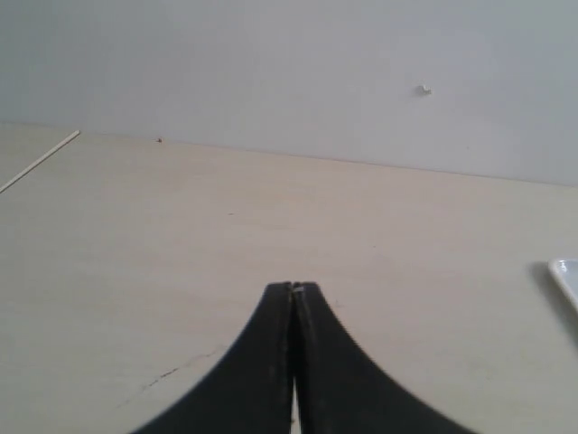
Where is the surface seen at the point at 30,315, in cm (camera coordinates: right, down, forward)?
(-21.2, 9.8, 37.1)

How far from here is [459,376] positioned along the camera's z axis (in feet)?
1.15

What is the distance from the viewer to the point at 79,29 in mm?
620

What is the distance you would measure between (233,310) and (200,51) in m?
0.39

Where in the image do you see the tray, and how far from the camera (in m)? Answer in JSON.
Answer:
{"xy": [568, 276], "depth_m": 0.478}

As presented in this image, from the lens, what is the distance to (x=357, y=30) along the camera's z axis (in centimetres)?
59.3

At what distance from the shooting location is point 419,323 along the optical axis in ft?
1.30

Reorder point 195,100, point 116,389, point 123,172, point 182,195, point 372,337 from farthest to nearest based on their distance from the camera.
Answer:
1. point 195,100
2. point 123,172
3. point 182,195
4. point 372,337
5. point 116,389

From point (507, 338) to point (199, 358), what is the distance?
0.26 meters

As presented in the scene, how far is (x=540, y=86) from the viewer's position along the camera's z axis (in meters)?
0.61

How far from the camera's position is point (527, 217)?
1.941ft

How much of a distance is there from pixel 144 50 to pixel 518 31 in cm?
50.1

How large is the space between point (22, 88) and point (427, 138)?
0.61 meters

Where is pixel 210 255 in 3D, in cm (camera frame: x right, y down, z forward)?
(-7.9, 6.0, 45.9)

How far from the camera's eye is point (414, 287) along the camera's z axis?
44.1cm

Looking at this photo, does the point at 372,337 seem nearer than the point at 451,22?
Yes

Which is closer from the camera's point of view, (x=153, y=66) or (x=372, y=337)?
(x=372, y=337)

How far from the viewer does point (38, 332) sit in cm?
35.7
